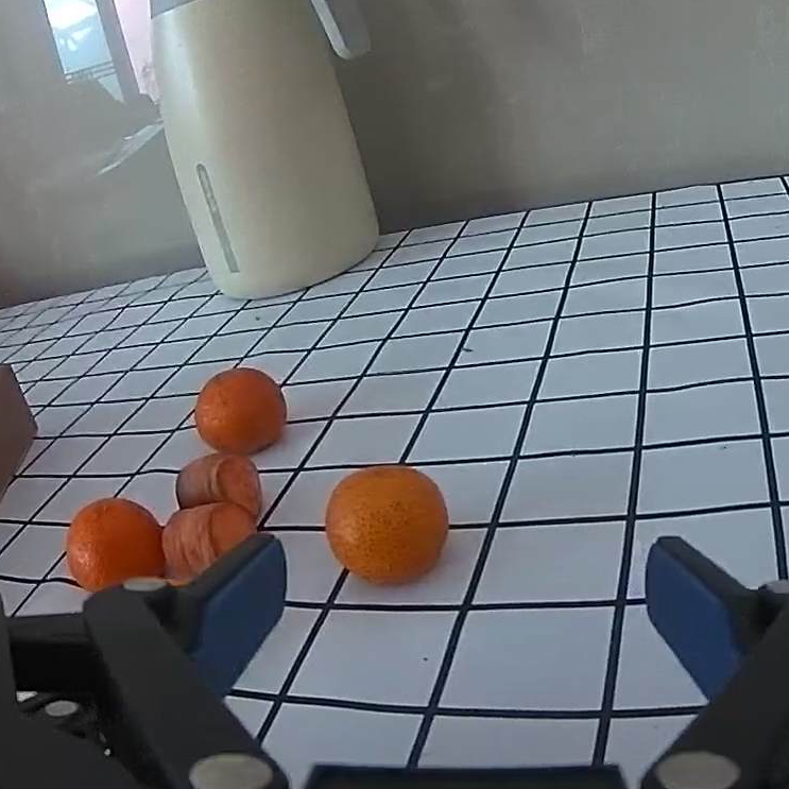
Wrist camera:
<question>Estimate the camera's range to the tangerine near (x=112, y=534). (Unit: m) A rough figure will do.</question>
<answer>Its depth is about 0.26 meters.</answer>
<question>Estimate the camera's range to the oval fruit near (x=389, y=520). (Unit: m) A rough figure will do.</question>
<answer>Its depth is about 0.24 meters.</answer>
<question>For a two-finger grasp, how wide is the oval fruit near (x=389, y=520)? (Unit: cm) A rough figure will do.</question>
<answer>Approximately 4 centimeters.</answer>
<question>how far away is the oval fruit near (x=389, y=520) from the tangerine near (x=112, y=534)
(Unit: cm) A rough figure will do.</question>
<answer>11 centimeters or so.</answer>
